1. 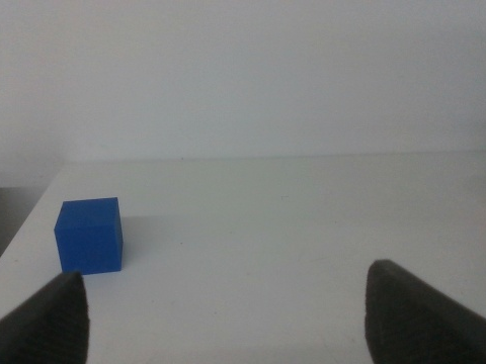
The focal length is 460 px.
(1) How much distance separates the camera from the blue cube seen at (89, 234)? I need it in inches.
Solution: 15.5 in
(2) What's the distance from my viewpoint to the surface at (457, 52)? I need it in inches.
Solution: 23.8 in
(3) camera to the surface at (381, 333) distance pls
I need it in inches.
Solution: 4.4 in
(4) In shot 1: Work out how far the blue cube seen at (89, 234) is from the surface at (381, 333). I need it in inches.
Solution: 12.9 in
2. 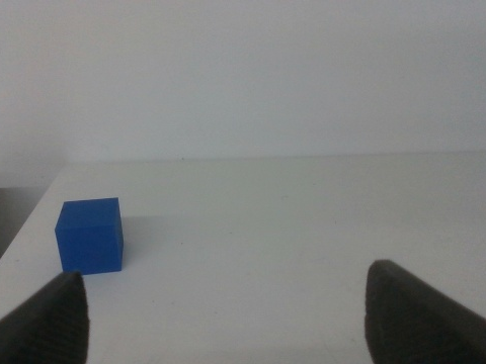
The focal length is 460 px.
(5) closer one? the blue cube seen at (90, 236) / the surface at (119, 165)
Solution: the blue cube seen at (90, 236)
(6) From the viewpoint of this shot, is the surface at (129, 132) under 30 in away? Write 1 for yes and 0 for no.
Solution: 1
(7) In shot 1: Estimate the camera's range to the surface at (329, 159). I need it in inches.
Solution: 25.7 in
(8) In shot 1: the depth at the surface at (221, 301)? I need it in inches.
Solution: 15.1 in
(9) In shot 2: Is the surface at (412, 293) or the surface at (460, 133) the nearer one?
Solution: the surface at (412, 293)
